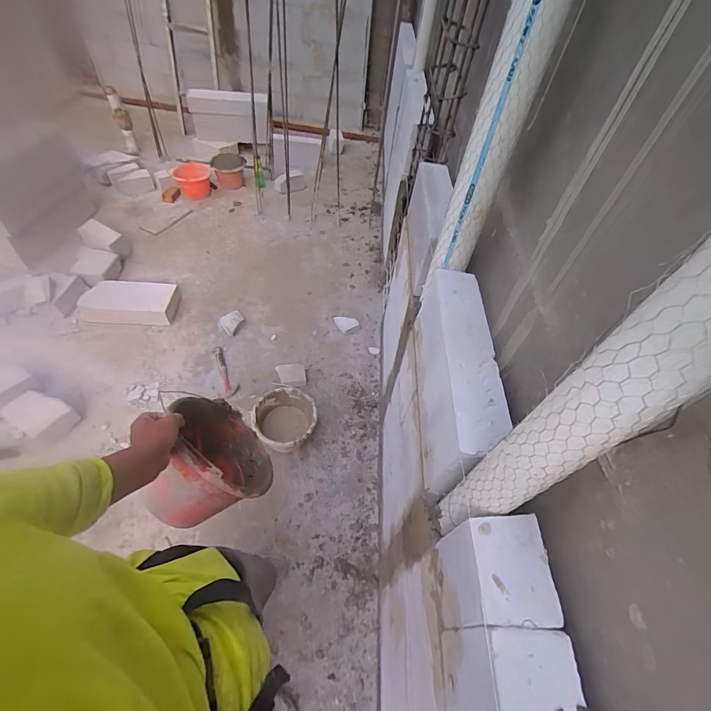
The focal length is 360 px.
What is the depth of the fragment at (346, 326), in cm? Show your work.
Edge pixels: (333, 321), (359, 325)
True size ≈ 13.7 cm
Size in pixels = √((359 − 333)² + (325 − 321)²) = 26 px
Distance from the camera = focal length × true size / size in pixels = 360 × 13.7 / 26 = 189.7 cm
